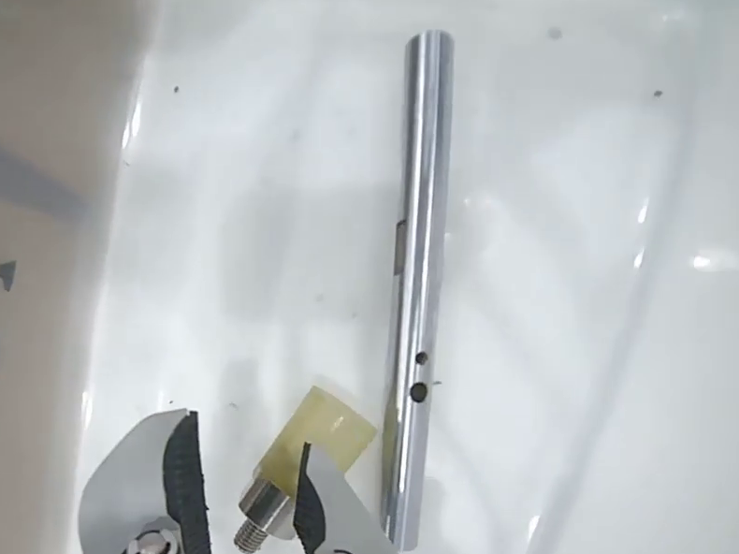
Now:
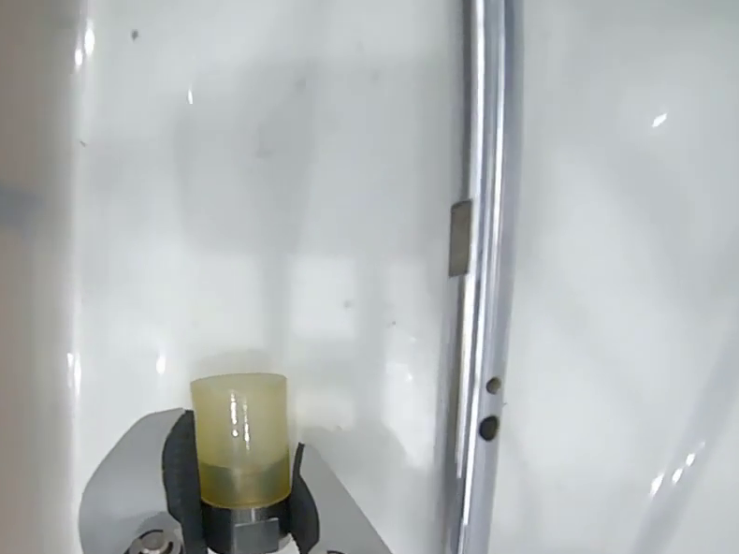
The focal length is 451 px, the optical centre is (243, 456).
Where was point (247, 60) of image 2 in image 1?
[255, 115]
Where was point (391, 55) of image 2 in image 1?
[358, 118]
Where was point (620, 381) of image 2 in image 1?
[530, 365]
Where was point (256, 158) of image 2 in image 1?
[256, 184]
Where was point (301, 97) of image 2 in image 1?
[292, 143]
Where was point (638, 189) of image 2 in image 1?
[538, 218]
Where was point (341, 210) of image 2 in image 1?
[317, 225]
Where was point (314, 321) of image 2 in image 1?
[292, 308]
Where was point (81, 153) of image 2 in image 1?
[124, 172]
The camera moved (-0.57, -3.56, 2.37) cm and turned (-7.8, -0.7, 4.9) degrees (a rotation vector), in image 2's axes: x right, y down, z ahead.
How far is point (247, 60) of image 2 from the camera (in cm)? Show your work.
Match in image 1: (255, 115)
Lens distortion: too large to triangulate
Depth by eye: about 10.5 cm
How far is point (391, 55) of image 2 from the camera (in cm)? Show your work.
Match in image 1: (358, 118)
Lens distortion: too large to triangulate
Depth by eye: about 9.7 cm
